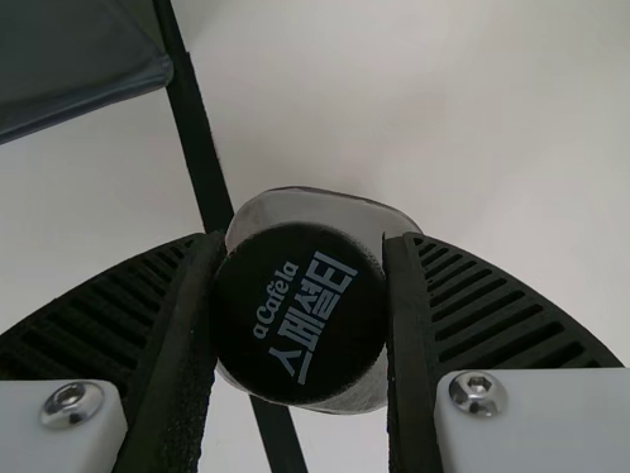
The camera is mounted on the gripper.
Depth comparison of the spot at pixel column 573, row 306 and the cap at column 300, row 347: the farther is the spot at pixel column 573, row 306.
Depth comparison of the spot at pixel column 94, row 311 and the spot at pixel column 265, row 405: the farther is the spot at pixel column 265, row 405.
Depth comparison of the spot at pixel column 124, row 324 and the spot at pixel column 448, row 149: the farther is the spot at pixel column 448, row 149.
Relative to the camera, the spot at pixel column 623, row 70 sits at a depth of 28.5 centimeters.
In camera coordinates, the spot at pixel column 406, row 125 has a depth of 28.9 centimeters.
